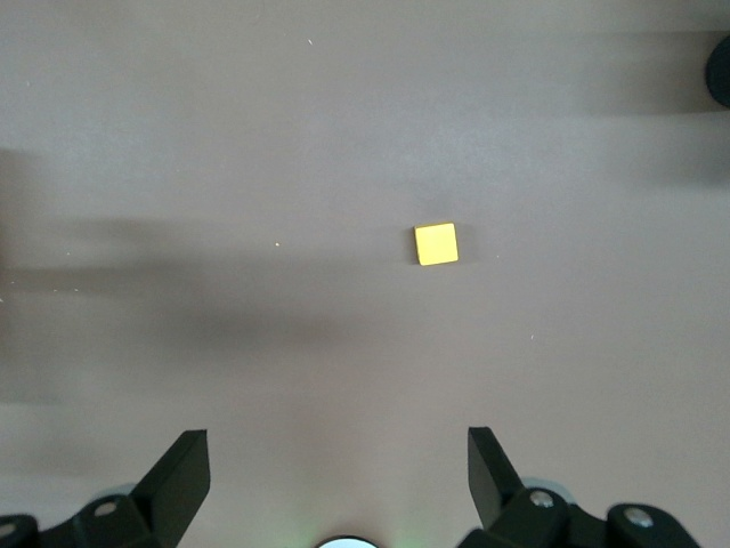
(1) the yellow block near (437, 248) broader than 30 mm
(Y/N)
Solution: Y
